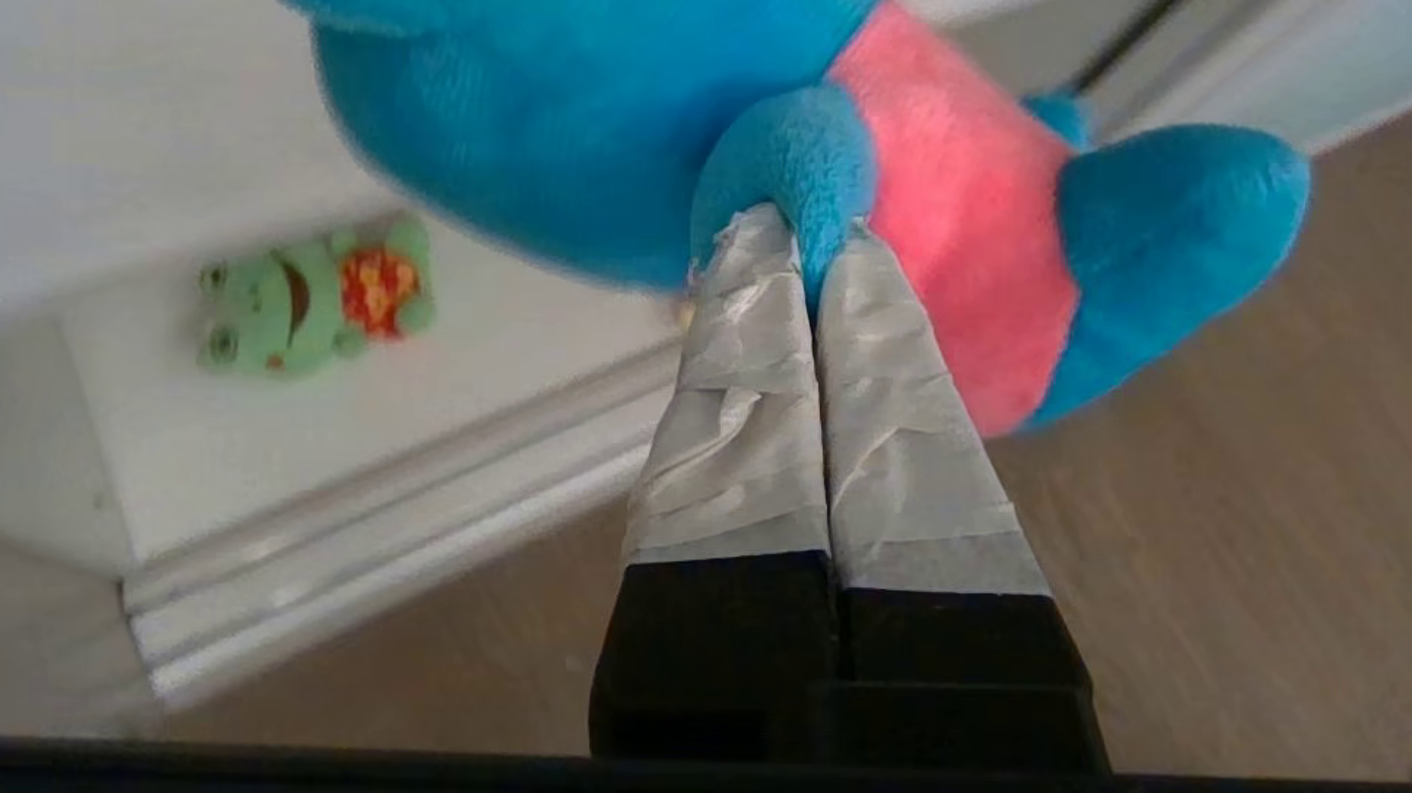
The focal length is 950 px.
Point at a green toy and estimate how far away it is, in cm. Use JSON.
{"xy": [314, 299], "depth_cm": 76.2}
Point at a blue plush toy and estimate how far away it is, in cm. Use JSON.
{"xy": [619, 61], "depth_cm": 15.4}
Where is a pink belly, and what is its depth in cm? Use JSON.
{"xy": [969, 156], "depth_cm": 15.3}
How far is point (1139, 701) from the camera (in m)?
0.95
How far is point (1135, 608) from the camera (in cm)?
98.8
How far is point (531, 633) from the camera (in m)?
0.84
